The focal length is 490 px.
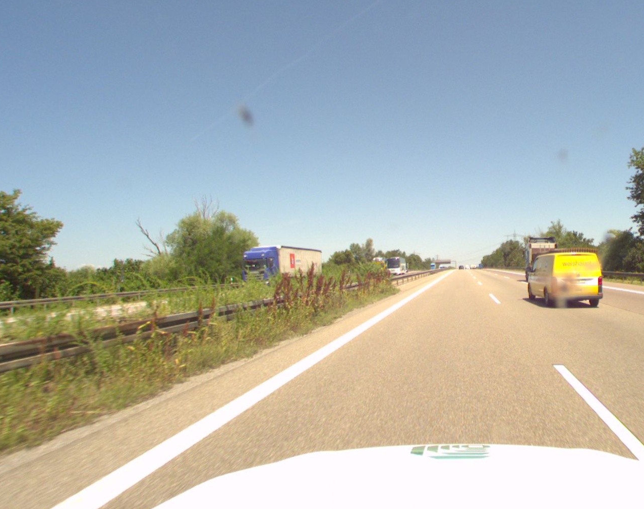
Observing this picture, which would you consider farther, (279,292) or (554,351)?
(279,292)

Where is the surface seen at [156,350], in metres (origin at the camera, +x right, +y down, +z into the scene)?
(-2.22, 1.36, 7.75)

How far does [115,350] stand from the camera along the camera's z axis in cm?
791

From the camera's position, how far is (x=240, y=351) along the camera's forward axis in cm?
934

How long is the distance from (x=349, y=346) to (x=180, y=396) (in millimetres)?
3681

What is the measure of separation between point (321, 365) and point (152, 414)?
2696 mm

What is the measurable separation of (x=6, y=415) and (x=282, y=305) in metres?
7.70

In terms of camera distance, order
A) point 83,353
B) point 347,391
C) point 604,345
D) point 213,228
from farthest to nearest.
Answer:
point 213,228 → point 604,345 → point 83,353 → point 347,391

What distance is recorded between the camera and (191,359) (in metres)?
8.29

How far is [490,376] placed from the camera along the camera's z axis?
619cm

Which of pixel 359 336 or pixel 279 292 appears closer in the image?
pixel 359 336

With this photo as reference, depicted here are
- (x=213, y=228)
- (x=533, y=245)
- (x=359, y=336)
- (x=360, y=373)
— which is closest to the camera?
(x=360, y=373)

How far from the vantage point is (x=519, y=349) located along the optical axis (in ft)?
26.3

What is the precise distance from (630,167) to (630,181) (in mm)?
1401

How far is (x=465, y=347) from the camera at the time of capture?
8.60 meters

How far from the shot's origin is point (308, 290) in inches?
565

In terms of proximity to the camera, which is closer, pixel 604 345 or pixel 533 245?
pixel 604 345

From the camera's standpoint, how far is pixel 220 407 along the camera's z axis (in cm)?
566

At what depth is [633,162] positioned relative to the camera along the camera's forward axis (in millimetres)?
39205

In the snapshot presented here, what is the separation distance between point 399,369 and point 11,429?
426cm

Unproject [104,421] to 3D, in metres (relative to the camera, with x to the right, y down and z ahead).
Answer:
(-2.11, 1.70, 5.71)

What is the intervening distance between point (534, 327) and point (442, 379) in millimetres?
5557

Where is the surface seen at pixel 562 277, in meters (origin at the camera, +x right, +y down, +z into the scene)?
(7.71, 0.75, 14.38)
